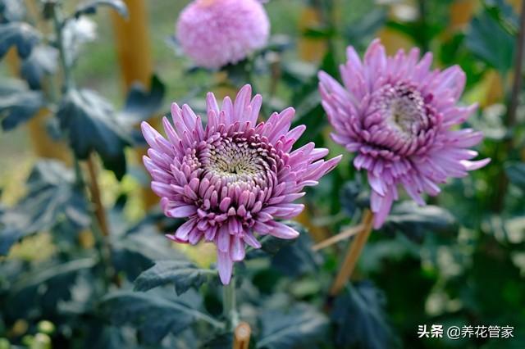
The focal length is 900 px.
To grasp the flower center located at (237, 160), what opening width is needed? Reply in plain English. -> It's about 3.4 centimeters across.
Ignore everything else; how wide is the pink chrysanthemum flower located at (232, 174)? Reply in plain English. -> About 9.5 centimeters across.
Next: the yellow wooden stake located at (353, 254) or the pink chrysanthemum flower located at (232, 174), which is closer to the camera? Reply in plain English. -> The pink chrysanthemum flower sits closer.
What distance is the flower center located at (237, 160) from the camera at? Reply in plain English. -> Depth: 43.9 centimeters.
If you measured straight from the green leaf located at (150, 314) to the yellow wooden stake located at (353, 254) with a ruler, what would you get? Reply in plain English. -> approx 13.2 centimeters
